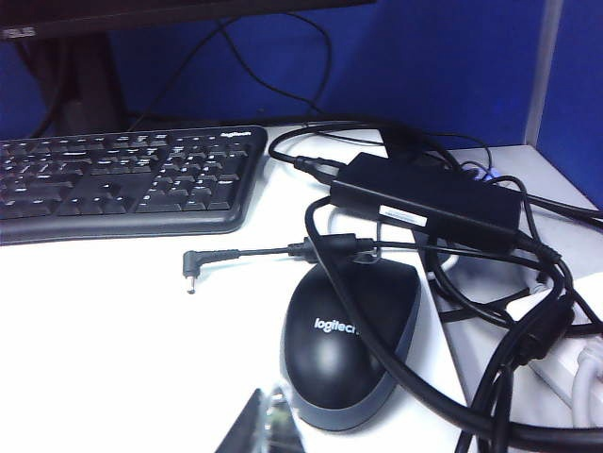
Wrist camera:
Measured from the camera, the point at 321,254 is 23 cm away.
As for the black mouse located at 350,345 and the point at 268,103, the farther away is the point at 268,103.
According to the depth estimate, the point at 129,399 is 21 cm from the camera.
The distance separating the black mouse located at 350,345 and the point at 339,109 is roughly 43 cm.
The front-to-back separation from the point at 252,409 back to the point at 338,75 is 45 cm.
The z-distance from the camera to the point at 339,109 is 57 cm.
